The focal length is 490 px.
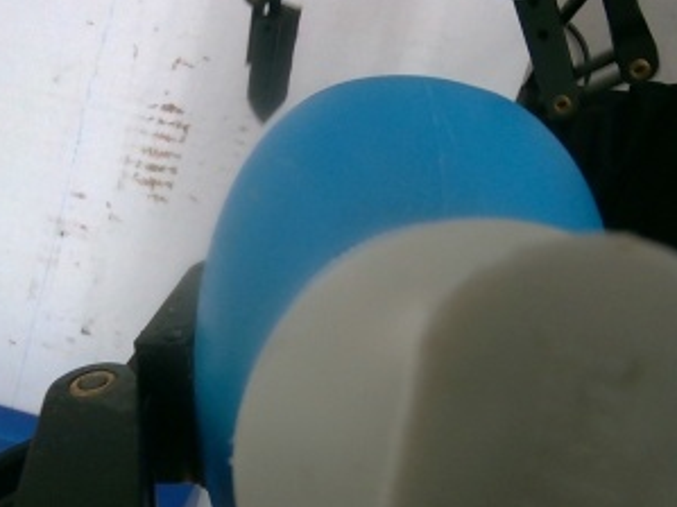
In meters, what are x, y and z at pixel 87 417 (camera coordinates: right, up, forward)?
(-0.037, -0.024, 0.071)

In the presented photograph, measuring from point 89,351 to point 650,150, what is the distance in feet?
1.512

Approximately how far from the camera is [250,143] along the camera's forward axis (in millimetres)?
362

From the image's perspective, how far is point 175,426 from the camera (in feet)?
0.277

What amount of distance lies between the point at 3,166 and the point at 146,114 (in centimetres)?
11.5

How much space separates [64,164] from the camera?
36.0 cm

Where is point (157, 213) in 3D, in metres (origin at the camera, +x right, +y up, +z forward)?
(-0.136, 0.030, 0.364)

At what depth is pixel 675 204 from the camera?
1.187 feet

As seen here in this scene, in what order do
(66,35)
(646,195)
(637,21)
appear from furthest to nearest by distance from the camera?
(646,195), (66,35), (637,21)

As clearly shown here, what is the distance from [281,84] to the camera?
19.7 centimetres

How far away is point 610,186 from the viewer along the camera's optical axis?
0.402 meters

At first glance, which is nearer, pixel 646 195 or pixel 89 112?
pixel 89 112

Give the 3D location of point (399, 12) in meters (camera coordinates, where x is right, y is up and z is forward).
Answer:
(0.044, 0.174, 0.356)

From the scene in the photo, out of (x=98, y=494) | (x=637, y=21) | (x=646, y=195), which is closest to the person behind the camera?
(x=98, y=494)

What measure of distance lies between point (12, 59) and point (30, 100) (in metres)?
0.032

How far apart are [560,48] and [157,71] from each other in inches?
11.57

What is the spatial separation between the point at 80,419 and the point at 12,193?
363 mm

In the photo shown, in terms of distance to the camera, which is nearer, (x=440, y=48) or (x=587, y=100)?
(x=587, y=100)

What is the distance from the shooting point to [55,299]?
367 millimetres

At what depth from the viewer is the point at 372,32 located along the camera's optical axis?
1.172ft

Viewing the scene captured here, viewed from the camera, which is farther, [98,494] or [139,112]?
[139,112]

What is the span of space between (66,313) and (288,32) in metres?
0.294

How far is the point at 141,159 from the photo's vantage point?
36.1cm
